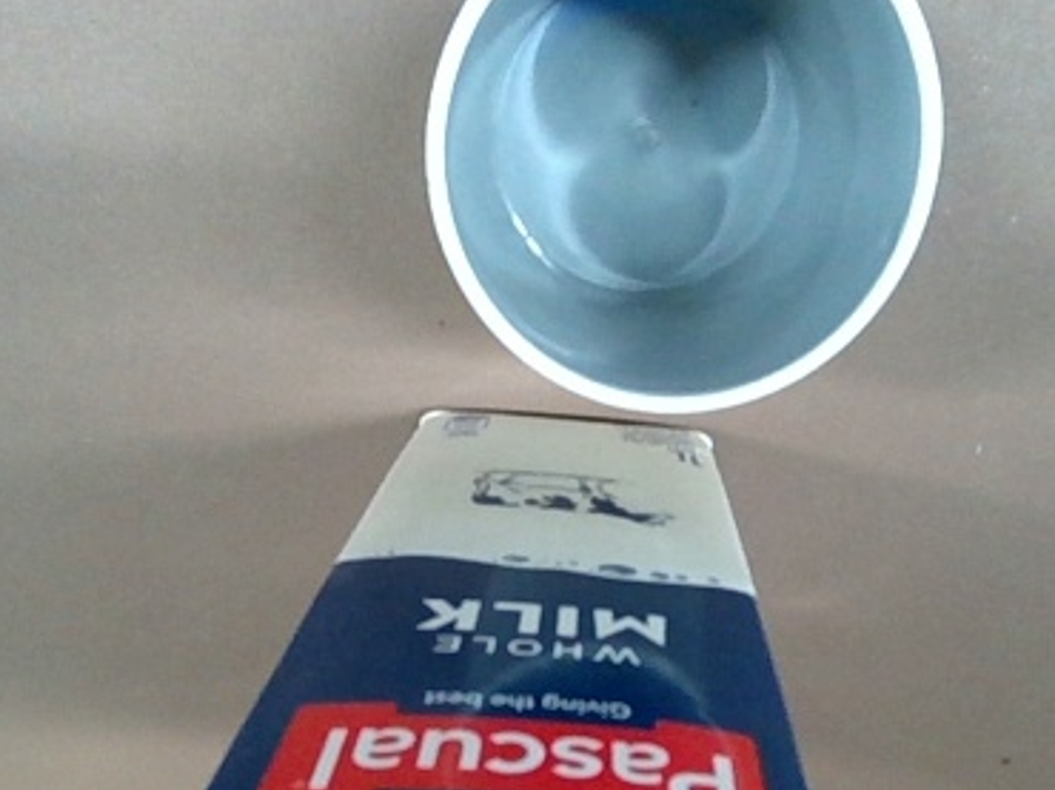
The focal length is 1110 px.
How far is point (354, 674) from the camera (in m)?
0.142
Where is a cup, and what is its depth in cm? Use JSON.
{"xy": [682, 112], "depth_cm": 26.0}
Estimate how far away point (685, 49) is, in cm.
25.4
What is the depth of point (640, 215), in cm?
26.8
